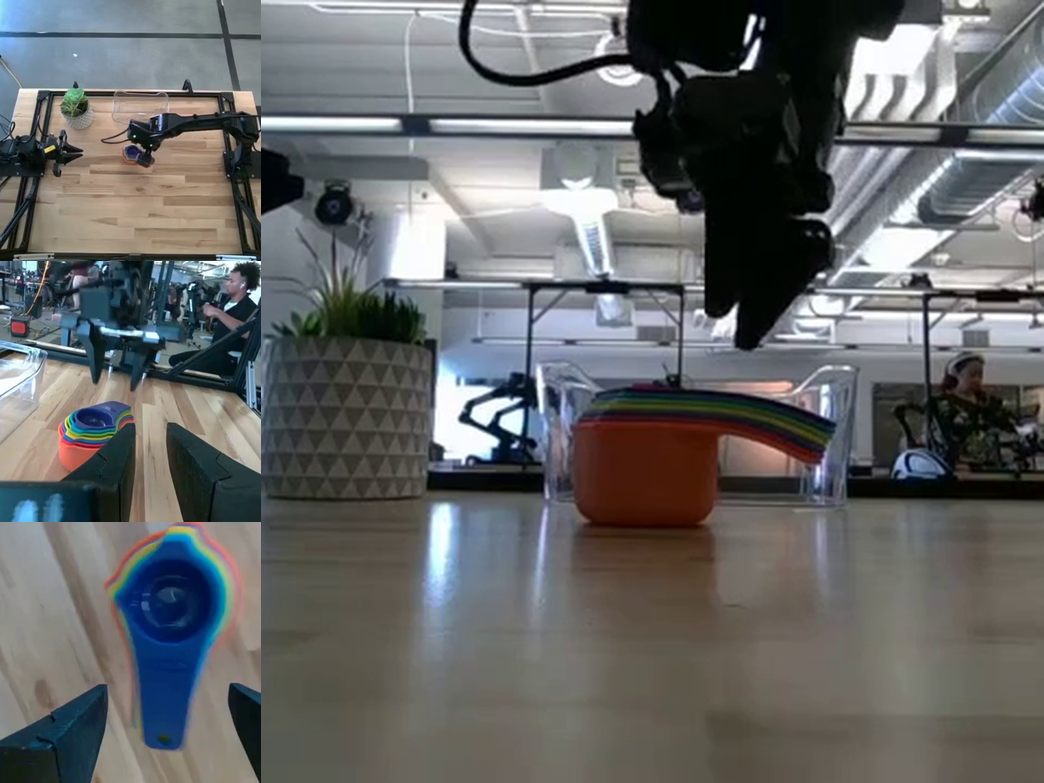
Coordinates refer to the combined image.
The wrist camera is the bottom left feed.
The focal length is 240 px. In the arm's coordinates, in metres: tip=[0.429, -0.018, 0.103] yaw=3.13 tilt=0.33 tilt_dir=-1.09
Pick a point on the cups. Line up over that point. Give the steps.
Cups: pixel (170, 602)
Spot straight below the gripper: (175, 679)
Gap right in the image ≈ -0.004 m
Gap up in the image ≈ 0.047 m
Image right, in the arm's axes = (cos(yaw), sin(yaw)) = (cos(3.13), sin(3.13)) = (-1.000, 0.012)
Image up, in the arm's axes = (-sin(yaw), cos(yaw)) = (-0.012, -1.000)
Move = gap right × image right + gap up × image up = -0.004 × (-1.000, 0.012) + 0.047 × (-0.012, -1.000) = (0.003, -0.047) m
Goal = tip + move = (0.429, -0.018) + (0.003, -0.047) = (0.432, -0.065) m
Length of the move = √(0.003² + (-0.047)²) = 0.047 m
Lined up before the move (within 0.02 m)? 0.047 ≥ 0.02, so no
